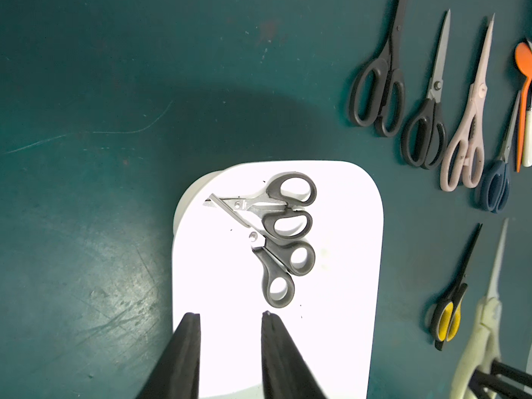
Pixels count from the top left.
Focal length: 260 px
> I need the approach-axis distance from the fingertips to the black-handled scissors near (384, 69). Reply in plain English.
Approx. 208 mm.
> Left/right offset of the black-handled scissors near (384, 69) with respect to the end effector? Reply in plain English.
Maybe 148 mm right.
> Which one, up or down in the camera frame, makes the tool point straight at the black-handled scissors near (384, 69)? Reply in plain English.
Shift up, then it points at the black-handled scissors near (384, 69).
